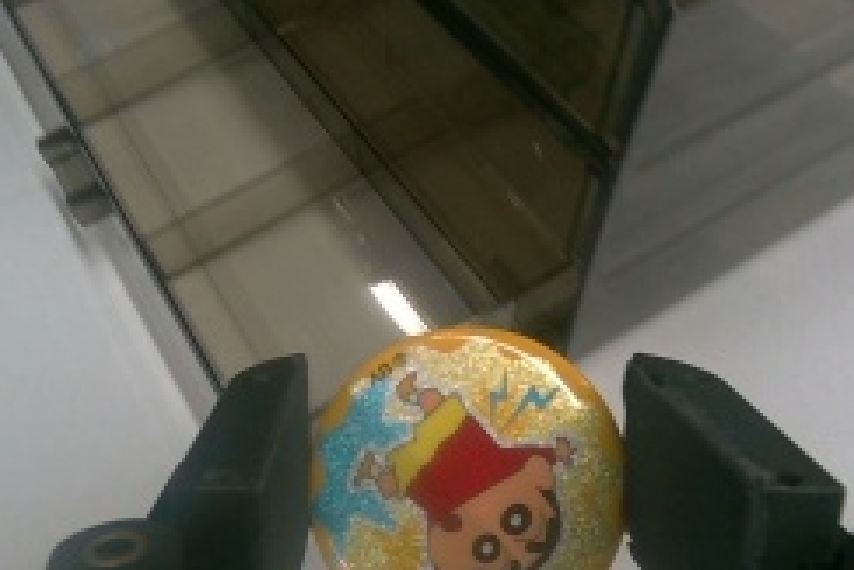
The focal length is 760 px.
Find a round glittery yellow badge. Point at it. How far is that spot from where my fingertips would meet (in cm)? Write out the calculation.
Where the fingertips would meet: at (461, 417), depth: about 11.2 cm
Round glittery yellow badge: at (467, 466), depth: about 8.6 cm
Forward = object depth - fingertip depth = 8.6 - 11.2 = -2.6 cm
Right of the fingertips: about -0.1 cm
Down from the fingertips: about 0.4 cm
Total distance = sqrt(forward^2 + right^2 + down^2) = sqrt((-2.6)^2 + (-0.1)^2 + 0.4^2) = 2.6 cm
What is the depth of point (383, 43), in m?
0.189
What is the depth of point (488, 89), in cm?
15.4
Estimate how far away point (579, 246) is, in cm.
15.1
